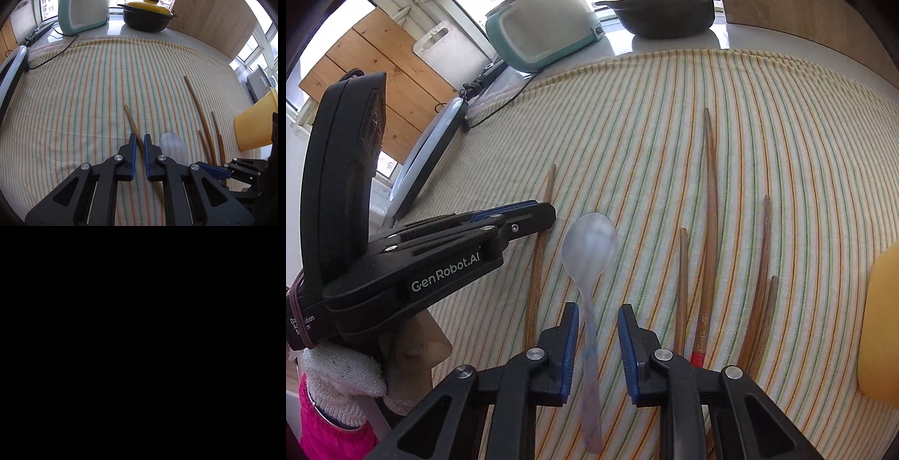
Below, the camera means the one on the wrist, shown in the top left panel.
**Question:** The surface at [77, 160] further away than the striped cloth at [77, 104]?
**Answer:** No

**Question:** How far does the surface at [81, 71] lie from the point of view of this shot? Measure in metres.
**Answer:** 0.150 m

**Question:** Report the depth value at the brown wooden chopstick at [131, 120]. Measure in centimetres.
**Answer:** 13.5 cm

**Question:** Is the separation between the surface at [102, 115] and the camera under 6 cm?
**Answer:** No

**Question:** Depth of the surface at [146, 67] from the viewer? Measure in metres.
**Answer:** 0.182 m

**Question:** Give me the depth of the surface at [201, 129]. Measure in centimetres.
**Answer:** 15.4 cm

